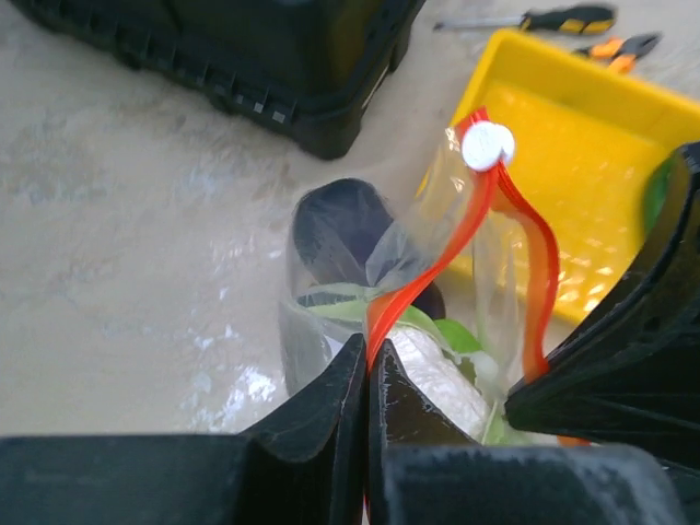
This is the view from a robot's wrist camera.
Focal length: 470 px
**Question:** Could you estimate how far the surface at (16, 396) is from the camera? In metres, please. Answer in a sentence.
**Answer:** Seen from the camera, the surface at (16, 396) lies at a depth of 0.449 m.

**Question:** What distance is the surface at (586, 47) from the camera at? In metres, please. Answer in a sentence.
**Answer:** The camera's distance to the surface at (586, 47) comes out to 0.505 m.

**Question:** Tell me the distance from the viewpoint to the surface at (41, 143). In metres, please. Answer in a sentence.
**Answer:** The distance from the camera to the surface at (41, 143) is 0.516 m.

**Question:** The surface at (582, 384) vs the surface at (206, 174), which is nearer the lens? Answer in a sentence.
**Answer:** Between the surface at (582, 384) and the surface at (206, 174), the one closer to the camera is the surface at (582, 384).

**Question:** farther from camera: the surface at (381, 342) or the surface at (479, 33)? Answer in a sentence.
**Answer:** Depth comparison of the surface at (381, 342) and the surface at (479, 33): the farther is the surface at (479, 33).

